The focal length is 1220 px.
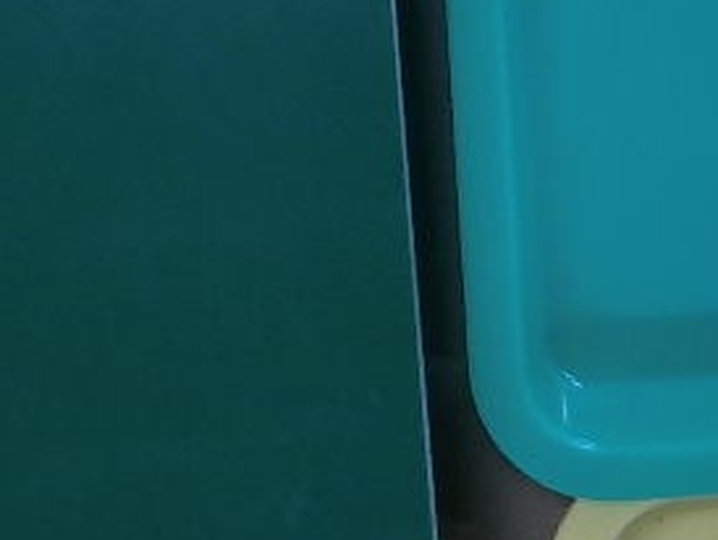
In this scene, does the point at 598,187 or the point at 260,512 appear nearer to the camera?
the point at 260,512

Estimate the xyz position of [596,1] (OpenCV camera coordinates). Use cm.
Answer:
(6.4, -7.3, 32.5)

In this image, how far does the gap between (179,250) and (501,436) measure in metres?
0.102

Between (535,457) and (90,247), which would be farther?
(535,457)

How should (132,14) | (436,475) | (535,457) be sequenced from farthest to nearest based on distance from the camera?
(436,475), (535,457), (132,14)

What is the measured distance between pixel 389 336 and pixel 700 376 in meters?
0.116

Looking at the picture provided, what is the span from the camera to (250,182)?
0.860ft

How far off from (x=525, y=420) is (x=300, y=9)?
12.3cm

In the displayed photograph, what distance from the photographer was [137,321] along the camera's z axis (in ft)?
0.874

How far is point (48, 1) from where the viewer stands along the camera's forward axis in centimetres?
25.5

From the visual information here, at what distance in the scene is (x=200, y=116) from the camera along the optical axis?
0.852ft

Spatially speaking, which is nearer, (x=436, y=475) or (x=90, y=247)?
(x=90, y=247)

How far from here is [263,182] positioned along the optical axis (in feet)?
0.860

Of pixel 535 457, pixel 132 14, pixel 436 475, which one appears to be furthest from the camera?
pixel 436 475

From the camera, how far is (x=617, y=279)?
0.337 meters

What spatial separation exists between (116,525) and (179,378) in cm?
3.6

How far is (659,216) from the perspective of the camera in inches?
13.16

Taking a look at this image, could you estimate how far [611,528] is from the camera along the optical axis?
0.321 meters

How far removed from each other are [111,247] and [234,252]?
0.087ft

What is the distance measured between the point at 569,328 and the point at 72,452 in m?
0.141

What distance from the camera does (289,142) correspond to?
261 millimetres

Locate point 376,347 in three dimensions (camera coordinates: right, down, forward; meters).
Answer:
(0.004, 0.017, 0.268)

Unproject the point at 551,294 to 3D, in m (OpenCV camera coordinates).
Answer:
(0.053, 0.007, 0.337)
